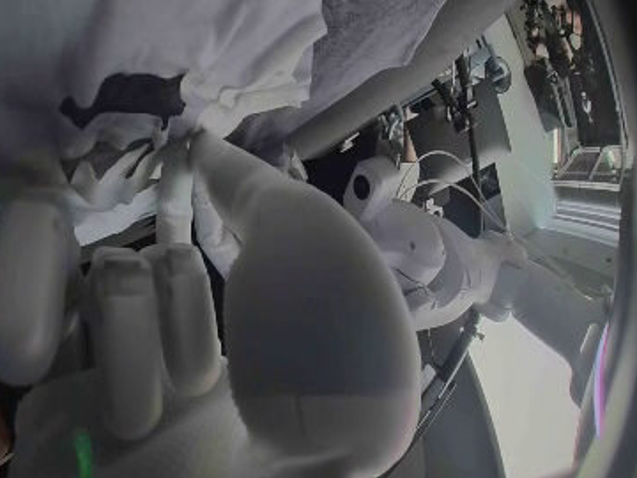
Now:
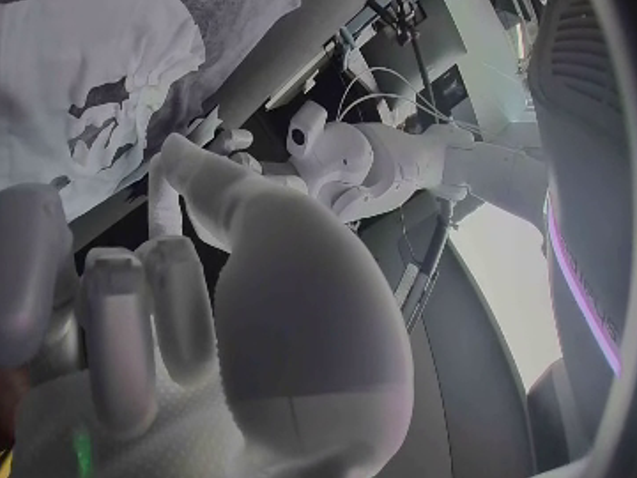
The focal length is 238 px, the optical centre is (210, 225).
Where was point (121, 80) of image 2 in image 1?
[176, 78]
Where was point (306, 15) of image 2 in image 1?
[397, 75]
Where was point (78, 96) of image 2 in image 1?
[86, 82]
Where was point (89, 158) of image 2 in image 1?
[98, 189]
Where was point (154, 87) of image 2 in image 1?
[225, 110]
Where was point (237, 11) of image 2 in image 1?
[359, 41]
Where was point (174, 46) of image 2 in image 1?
[280, 55]
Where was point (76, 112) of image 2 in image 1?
[78, 116]
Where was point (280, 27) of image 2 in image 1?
[371, 82]
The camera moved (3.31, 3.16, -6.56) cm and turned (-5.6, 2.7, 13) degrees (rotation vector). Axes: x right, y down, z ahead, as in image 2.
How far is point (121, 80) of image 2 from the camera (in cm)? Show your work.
In image 1: (176, 78)
Lens distortion: too large to triangulate
Depth by eye ≈ 13.2 cm
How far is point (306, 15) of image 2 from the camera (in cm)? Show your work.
In image 1: (397, 75)
Lens distortion: too large to triangulate
Depth by eye ≈ 26.0 cm
